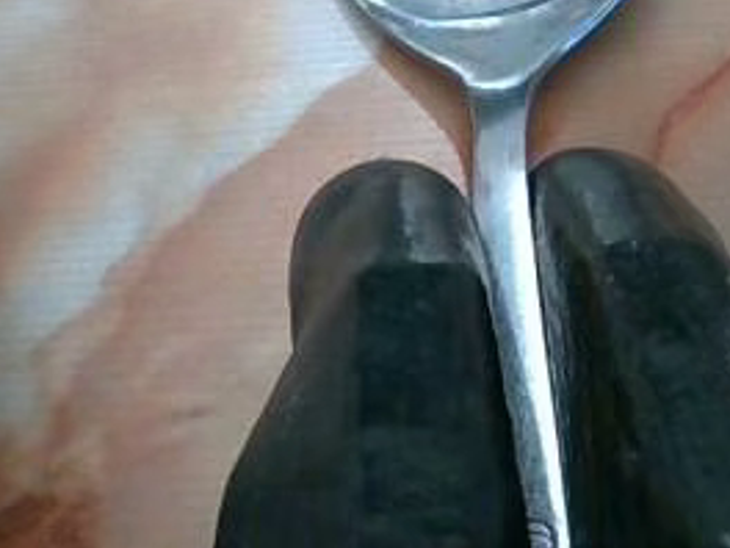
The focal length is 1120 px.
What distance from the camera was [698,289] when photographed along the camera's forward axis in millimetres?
74

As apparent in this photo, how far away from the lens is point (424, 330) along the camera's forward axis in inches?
2.83

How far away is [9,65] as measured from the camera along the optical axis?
0.122m

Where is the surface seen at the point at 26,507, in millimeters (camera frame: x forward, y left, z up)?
(96, 29, -20)

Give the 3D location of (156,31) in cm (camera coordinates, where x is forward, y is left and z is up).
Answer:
(12.2, 2.3, 2.7)

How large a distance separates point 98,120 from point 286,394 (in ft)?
0.179

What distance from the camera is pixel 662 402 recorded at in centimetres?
6.4

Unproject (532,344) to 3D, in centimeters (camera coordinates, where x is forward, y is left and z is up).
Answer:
(9.6, -1.4, -0.6)

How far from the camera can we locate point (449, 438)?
0.063 metres

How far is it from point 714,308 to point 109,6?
81 millimetres

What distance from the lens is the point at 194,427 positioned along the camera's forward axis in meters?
0.098

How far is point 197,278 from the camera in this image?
0.345 feet

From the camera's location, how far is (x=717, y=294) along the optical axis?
0.074 meters

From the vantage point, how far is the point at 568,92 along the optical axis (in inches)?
4.63
